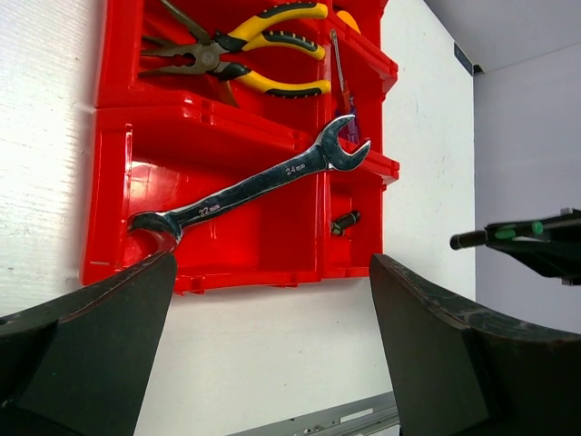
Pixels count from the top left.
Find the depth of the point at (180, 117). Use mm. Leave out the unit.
234

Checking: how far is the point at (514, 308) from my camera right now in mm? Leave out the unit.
774

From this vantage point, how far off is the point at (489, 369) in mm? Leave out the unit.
62

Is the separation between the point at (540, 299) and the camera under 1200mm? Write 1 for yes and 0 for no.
1

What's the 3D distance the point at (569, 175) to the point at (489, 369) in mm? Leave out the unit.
894

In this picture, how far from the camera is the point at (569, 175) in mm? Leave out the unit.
743

